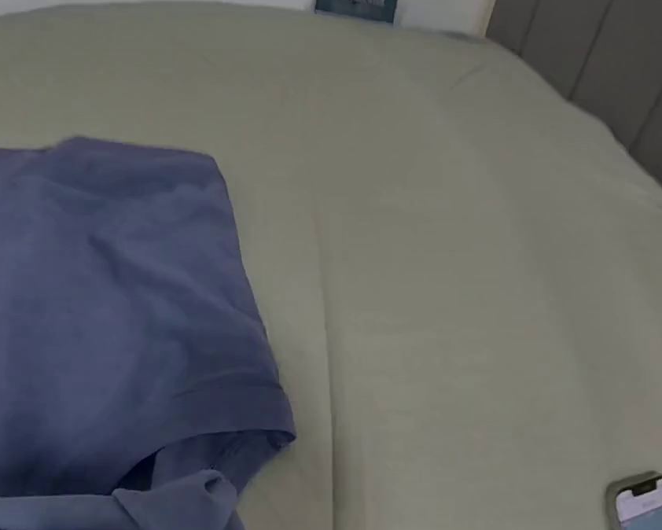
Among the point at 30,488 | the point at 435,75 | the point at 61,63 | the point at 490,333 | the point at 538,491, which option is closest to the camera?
the point at 30,488

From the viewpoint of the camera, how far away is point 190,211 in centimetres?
23.2

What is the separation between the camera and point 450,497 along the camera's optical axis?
0.577 feet

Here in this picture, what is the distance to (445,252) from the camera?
27.7 cm

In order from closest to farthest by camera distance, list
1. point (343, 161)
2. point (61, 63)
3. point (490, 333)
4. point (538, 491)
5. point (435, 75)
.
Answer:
point (538, 491)
point (490, 333)
point (343, 161)
point (61, 63)
point (435, 75)

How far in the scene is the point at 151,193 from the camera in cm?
24.6

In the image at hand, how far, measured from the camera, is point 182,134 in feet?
1.003

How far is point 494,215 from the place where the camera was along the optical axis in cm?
31.7

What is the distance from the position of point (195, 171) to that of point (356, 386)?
15.8 cm

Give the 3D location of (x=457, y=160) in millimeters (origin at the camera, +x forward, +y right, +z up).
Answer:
(358, 104, 86)

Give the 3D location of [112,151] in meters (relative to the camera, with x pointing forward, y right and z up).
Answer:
(0.255, -0.132, 0.077)

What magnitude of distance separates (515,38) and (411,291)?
739mm

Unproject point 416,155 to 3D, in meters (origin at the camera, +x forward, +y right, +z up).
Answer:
(0.347, 0.069, 0.085)

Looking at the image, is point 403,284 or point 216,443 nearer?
point 216,443

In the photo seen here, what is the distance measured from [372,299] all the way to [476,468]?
0.099m

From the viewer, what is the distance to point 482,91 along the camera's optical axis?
0.487 meters

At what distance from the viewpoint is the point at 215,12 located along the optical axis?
1.815ft

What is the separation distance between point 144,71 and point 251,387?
343 millimetres

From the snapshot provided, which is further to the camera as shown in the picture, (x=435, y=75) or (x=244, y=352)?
(x=435, y=75)

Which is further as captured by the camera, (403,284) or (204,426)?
(403,284)

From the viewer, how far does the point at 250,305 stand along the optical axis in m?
0.201

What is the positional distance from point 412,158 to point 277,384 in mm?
228

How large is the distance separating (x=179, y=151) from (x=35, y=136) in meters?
0.123
